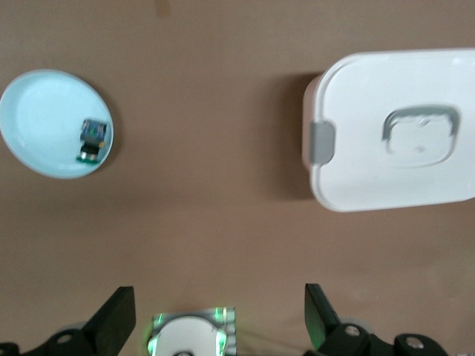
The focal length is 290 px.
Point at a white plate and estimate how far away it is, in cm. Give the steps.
Location: (47, 104)
Edges: (56, 70), (56, 177)
Span in pixels = 177 − 70 = 107 px
True span ≈ 18.8 cm
Distance = focal length × true span ÷ span in pixels = 290 × 18.8 ÷ 107 = 51.0 cm
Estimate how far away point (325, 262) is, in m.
0.68
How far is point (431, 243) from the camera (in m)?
0.70
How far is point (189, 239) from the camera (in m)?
0.62
